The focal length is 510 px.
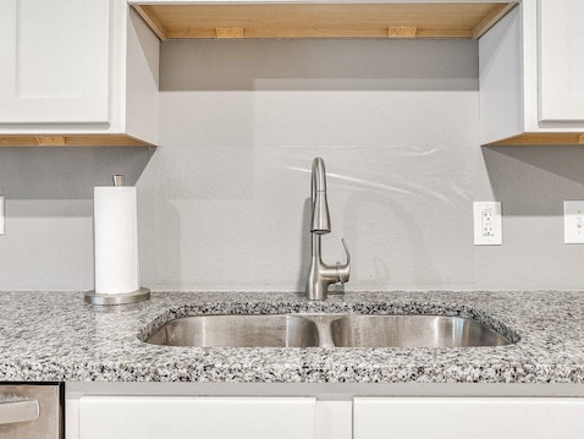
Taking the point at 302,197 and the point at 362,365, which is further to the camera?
the point at 302,197

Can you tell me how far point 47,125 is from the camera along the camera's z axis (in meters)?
1.29

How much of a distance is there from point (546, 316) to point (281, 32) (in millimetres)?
1055

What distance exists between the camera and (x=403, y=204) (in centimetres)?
156

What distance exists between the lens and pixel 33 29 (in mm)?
1250

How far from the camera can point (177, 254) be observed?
62.7 inches

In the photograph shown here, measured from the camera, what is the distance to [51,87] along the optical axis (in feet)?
4.13

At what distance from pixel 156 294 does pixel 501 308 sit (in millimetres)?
968

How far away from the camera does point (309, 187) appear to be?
1.57 m

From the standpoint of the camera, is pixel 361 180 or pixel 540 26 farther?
pixel 361 180

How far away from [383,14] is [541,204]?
0.75 metres

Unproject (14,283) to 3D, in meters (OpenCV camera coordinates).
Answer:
(-0.86, 0.19, 1.62)

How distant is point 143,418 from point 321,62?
3.59 ft

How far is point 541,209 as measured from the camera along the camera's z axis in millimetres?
1549

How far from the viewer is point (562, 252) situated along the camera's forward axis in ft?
5.08

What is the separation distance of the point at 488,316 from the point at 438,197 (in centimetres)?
42

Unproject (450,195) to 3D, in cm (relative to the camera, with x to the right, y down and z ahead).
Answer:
(48, -8, 155)

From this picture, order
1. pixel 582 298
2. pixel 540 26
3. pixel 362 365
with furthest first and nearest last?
pixel 582 298 > pixel 540 26 > pixel 362 365

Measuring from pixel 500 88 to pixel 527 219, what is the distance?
42 centimetres

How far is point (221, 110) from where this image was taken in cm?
157

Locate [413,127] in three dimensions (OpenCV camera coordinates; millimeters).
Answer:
(373, -281, 1552)

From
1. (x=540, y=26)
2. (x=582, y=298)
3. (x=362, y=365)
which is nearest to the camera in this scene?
(x=362, y=365)

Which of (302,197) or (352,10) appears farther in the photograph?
(302,197)
